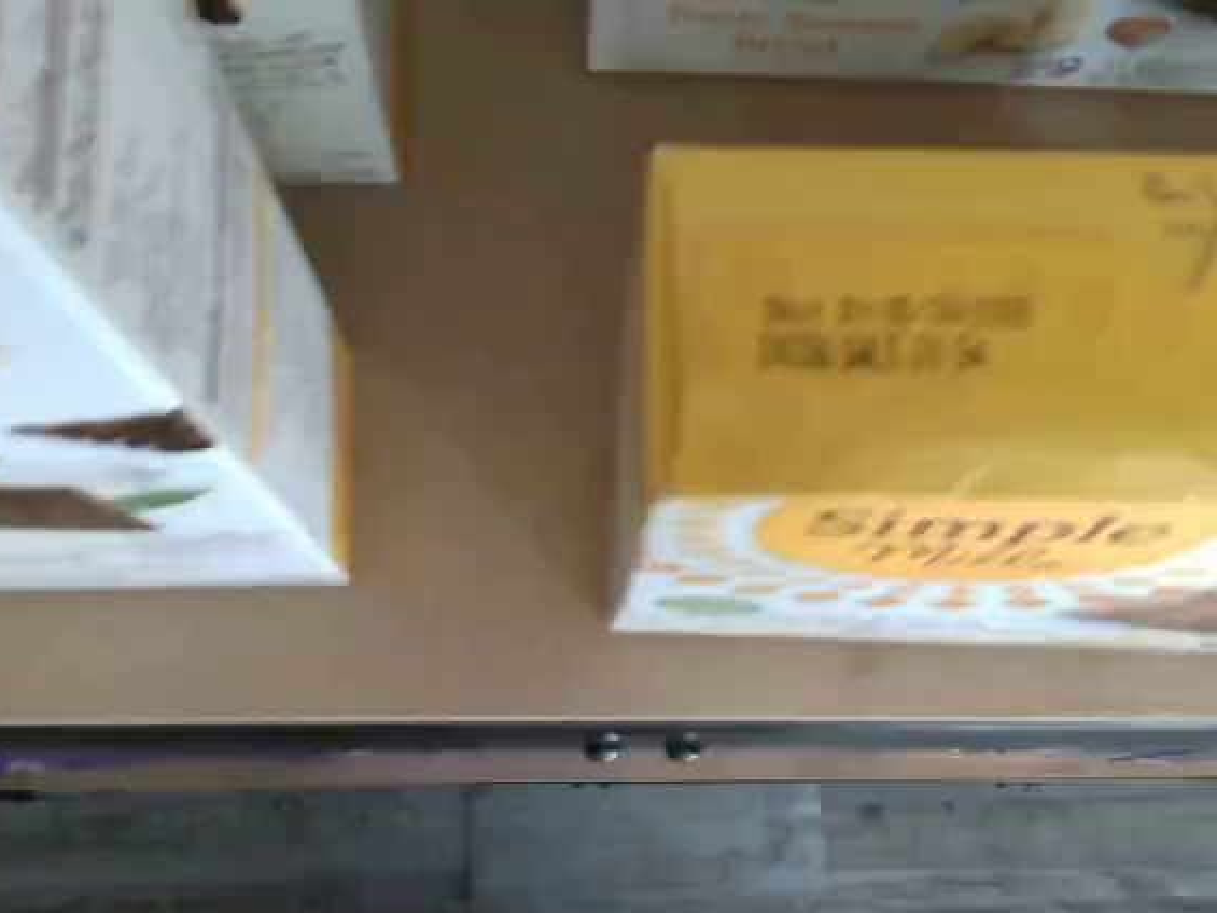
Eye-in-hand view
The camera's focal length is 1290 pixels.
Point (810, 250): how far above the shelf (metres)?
0.137
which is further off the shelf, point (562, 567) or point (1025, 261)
point (1025, 261)
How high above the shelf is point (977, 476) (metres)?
0.135
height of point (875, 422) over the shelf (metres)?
0.136
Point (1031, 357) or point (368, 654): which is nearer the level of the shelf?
point (368, 654)
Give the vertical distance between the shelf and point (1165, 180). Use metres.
0.133
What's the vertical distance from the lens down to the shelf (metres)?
0.281
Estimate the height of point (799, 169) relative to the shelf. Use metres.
0.135
